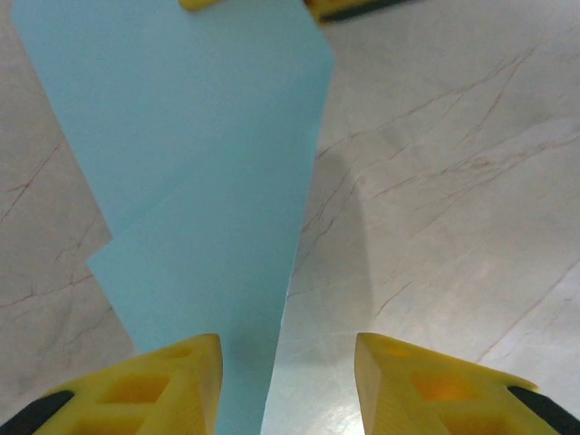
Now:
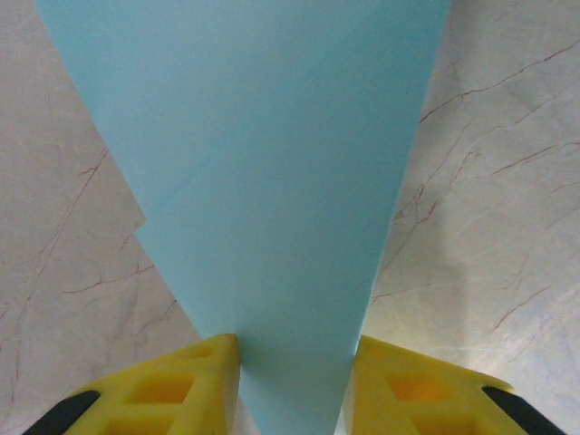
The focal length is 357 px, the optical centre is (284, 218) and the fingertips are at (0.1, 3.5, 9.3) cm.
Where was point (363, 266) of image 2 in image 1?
[284, 272]
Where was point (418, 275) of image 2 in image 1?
[320, 277]
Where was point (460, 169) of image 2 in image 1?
[351, 193]
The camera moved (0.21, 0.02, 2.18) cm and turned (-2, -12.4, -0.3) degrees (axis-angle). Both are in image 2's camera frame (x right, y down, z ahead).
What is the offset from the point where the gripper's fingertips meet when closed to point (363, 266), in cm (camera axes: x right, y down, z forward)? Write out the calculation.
Same point in image 1: (284, 272)
Lens distortion: small
Without the rotation = (284, 272) rotated by (2, 12.4, 0.3) degrees = (362, 261)
Shift in y = 261 - 266 = -5 px, too small to triangulate
Depth by eye ≈ 9.9 cm
Right of the camera = (x - centre x) × depth / focal length = (363 - 284) × 9.9 / 357 = 2.2 cm
Down from the camera = (y - centre y) × depth / focal length = (266 - 218) × 9.9 / 357 = 1.3 cm
Offset = (right, down, depth) - fingertips = (2.2, 1.3, 9.9) - (0.1, 3.5, 9.3) = (2.1, -2.2, 0.6) cm
Is that point where the fingertips would close? maybe
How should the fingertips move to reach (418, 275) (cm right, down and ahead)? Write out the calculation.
Same point in image 1: (320, 277)
Lens distortion: small
Without the rotation = (320, 277) rotated by (2, 12.4, 0.3) degrees = (400, 267)
Shift in x = 400 - 418 = -18 px
Pixels from centre = 400 - 284 = 116 px
Depth = (focal length × move right - pixels from centre × move ahead) / shift = (357 × 0.21 - 116 × 2.18) / (-18) = (74.97 - 252.88) / (-18) = -177.91 / (-18) = 9.9 cm
Right of the camera = (x - centre x) × depth / focal length = (418 - 284) × 9.9 / 357 = 3.7 cm
Down from the camera = (y - centre y) × depth / focal length = (275 - 218) × 9.9 / 357 = 1.6 cm
Offset = (right, down, depth) - fingertips = (3.7, 1.6, 9.9) - (0.1, 3.5, 9.3) = (3.6, -1.9, 0.6) cm
Is that point where the fingertips would close? maybe
